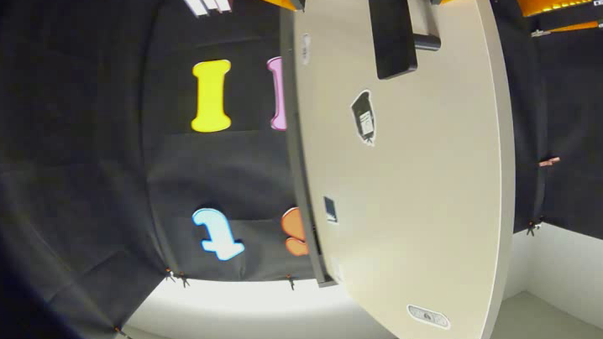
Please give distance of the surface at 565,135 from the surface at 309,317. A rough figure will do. 68 inches.
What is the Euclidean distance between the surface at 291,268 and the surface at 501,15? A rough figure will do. 66 inches.
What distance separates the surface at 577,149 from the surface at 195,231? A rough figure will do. 71 inches.
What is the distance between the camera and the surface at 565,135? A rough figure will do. 31 inches.
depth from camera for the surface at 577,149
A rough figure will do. 29 inches.
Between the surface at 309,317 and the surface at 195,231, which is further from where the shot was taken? The surface at 309,317.
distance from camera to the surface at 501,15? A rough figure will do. 30 inches.
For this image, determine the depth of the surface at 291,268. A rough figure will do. 49 inches.
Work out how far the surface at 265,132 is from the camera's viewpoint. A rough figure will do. 43 inches.
